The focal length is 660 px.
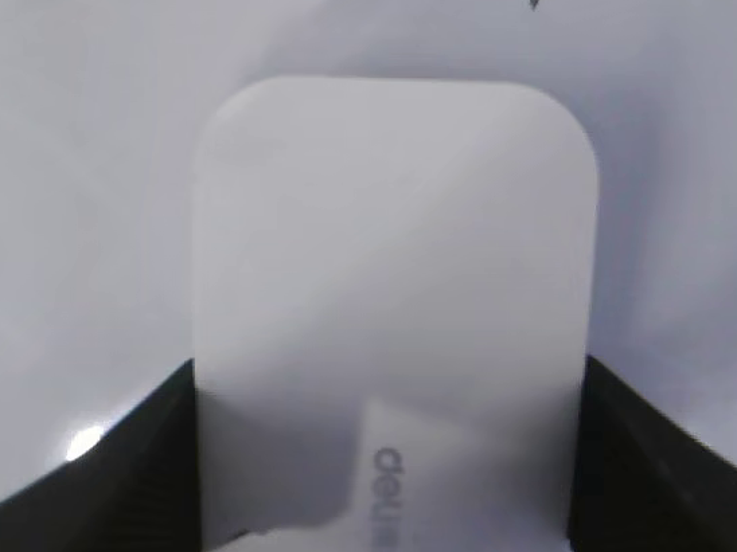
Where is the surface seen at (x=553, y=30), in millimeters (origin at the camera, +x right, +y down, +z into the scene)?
(35, -47, 124)

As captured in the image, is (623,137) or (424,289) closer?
(424,289)

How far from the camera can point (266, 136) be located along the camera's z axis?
0.09 meters

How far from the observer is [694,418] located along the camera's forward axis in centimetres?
13.8

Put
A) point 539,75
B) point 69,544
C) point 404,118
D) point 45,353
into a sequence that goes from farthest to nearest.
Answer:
point 45,353 → point 539,75 → point 404,118 → point 69,544

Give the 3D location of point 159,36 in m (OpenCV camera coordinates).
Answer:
(-0.041, -0.048, 0.132)

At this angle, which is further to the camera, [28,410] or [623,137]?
[28,410]

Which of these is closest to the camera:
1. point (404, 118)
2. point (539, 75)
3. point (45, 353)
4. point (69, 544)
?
point (69, 544)

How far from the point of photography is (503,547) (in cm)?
10.7

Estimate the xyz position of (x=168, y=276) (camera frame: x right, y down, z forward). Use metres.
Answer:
(-0.043, 0.000, 0.144)

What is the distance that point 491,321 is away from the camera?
0.320 ft

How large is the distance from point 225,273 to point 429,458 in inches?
1.66

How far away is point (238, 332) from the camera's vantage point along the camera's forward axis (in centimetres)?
9.9

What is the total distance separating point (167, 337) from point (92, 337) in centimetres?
1.7

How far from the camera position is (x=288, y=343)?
0.325 feet

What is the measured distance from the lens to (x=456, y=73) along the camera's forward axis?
0.419ft

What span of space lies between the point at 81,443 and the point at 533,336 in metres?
0.11

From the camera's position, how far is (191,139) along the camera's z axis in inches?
5.36

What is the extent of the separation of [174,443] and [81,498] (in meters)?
0.02

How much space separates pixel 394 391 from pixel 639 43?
8.1cm

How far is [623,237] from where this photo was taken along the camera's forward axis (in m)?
0.13

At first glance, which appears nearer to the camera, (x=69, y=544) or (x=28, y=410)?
(x=69, y=544)
